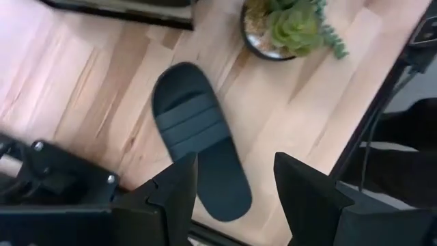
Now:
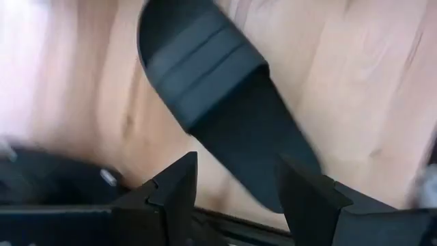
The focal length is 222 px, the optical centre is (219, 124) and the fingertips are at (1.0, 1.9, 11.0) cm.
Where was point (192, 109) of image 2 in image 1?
[181, 152]
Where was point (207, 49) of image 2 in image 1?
[198, 117]
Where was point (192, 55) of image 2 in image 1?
[188, 118]
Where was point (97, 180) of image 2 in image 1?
[101, 177]
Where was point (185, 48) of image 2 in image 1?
[185, 113]
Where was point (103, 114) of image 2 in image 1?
[114, 132]
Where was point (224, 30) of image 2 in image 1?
[212, 108]
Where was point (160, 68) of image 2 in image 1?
[166, 121]
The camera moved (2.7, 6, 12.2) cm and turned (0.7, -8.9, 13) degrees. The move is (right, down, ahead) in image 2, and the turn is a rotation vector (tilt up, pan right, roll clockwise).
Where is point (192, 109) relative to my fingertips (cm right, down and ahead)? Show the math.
In image 1: (181, 152)
Lens distortion: small
Corrected for the turn = (181, 152) rotated by (-0.7, 8.9, -13) degrees = (223, 158)
Parallax in y = 158 - 109 = 49 px
Pixels from centre = 158 - 124 = 34 px
Depth = (focal length * move down - pixels from centre * move ahead) / parallax = (222 * 6 - 34 * 12.2) / 49 = (1332 - 414.8) / 49 = 917.2 / 49 = 18.7 cm
Right of the camera = (x - centre x) * depth / focal length = (192 - 219) * 18.7 / 222 = -2.3 cm
Down from the camera = (y - centre y) * depth / focal length = (109 - 124) * 18.7 / 222 = -1.3 cm
From the fingertips = (right, down, depth) - fingertips = (-2.3, -1.3, 18.7) - (1.0, 1.9, 11.0) = (-3.3, -3.2, 7.7) cm
Between the fingers? no
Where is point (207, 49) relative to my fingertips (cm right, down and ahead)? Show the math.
In image 1: (198, 117)
Lens distortion: small
Corrected for the turn = (198, 117) rotated by (-0.7, 8.9, -13) degrees = (232, 121)
Parallax in y = 121 - 49 = 72 px
Pixels from centre = 121 - 124 = -3 px
Depth = (focal length * move down - pixels from centre * move ahead) / parallax = (222 * 6 - (-3) * 12.2) / 72 = (1332 - (-36.6)) / 72 = 1368.6 / 72 = 19.0 cm
Right of the camera = (x - centre x) * depth / focal length = (207 - 219) * 19.0 / 222 = -1.0 cm
Down from the camera = (y - centre y) * depth / focal length = (49 - 124) * 19.0 / 222 = -6.4 cm
From the fingertips = (right, down, depth) - fingertips = (-1.0, -6.4, 19.0) - (1.0, 1.9, 11.0) = (-2.0, -8.3, 8.0) cm
Between the fingers? no
